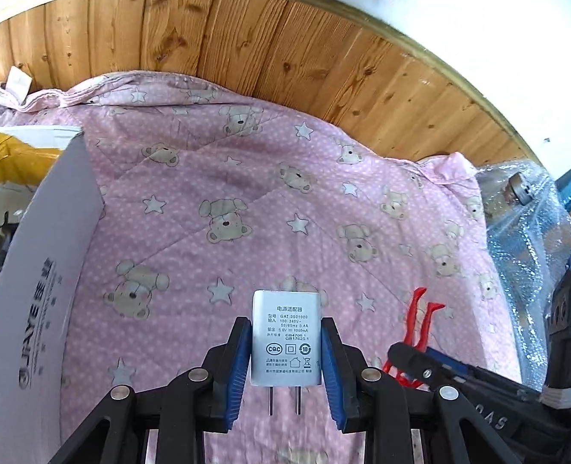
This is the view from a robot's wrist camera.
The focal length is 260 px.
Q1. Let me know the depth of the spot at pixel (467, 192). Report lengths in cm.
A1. That's 44.9 centimetres.

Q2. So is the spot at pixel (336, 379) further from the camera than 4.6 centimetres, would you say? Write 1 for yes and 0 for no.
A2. 1

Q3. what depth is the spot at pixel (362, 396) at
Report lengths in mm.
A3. Depth: 68 millimetres.

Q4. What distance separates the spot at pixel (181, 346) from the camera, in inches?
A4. It's 8.6 inches away.

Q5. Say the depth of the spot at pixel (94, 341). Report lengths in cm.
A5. 18.8 centimetres from the camera.

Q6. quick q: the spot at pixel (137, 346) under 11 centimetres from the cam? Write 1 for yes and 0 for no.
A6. 0

